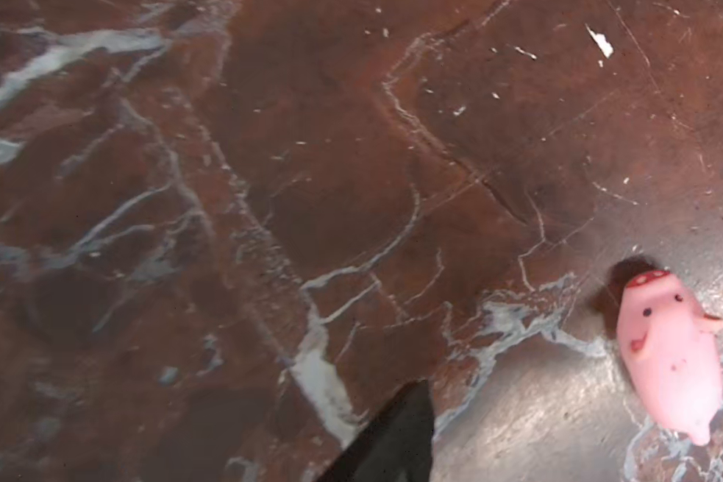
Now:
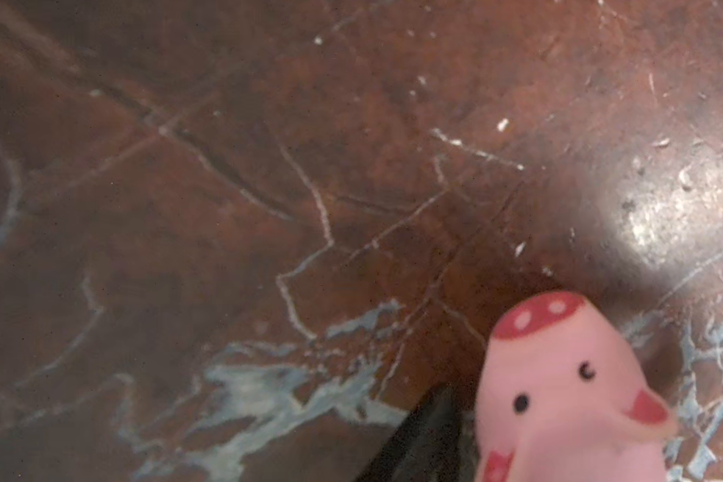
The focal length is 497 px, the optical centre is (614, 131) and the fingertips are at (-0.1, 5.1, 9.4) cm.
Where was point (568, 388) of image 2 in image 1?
[670, 305]
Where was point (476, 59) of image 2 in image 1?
[614, 147]
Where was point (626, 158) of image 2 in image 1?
[689, 200]
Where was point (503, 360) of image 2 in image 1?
[634, 296]
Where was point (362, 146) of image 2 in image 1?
[560, 190]
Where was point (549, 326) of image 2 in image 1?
[655, 280]
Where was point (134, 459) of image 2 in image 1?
[448, 349]
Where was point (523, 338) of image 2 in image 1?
[642, 286]
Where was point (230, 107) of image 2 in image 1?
[505, 170]
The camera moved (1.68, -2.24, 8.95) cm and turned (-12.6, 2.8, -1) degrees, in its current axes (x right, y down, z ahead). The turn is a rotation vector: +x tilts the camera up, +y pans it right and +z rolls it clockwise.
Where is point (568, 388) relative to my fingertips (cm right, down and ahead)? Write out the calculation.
In image 1: (670, 305)
Lens distortion: small
Without the rotation = (670, 305) rotated by (12.6, -2.8, 1) degrees = (641, 190)
Disparity in y = 190 - 388 = -198 px
Pixels from centre = 190 - 131 = 59 px
Depth = (focal length * move down - pixels from centre * move ahead) / disparity = (497 * (-2.24) - 59 * 8.95) / (-198) = (-1113.28 - 528.05) / (-198) = -1641.33 / (-198) = 8.3 cm
Right of the camera ~ -0.8 cm
Down from the camera ~ 4.0 cm
Offset = (right, down, depth) - fingertips = (-0.8, 4.0, 8.3) - (-0.1, 5.1, 9.4) = (-0.7, -1.1, -1.1) cm
Between the fingers? maybe
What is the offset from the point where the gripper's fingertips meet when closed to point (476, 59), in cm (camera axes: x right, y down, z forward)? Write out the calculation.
In image 1: (614, 147)
Lens distortion: small
Without the rotation = (614, 147) rotated by (12.6, -2.8, 1) degrees = (590, 36)
Disparity in x = 590 - 476 = 114 px
Pixels from centre = 590 - 614 = -24 px
Depth = (focal length * move right - pixels from centre * move ahead) / disparity = (497 * 1.68 - (-24) * 8.95) / 114 = (834.96 - (-214.8)) / 114 = 1049.76 / 114 = 9.2 cm
Right of the camera = (x - centre x) * depth / focal length = (476 - 614) * 9.2 / 497 = -2.6 cm
Down from the camera = (y - centre y) * depth / focal length = (59 - 131) * 9.2 / 497 = -1.3 cm
Offset = (right, down, depth) - fingertips = (-2.6, -1.3, 9.2) - (-0.1, 5.1, 9.4) = (-2.5, -6.4, -0.2) cm
Between the fingers? no
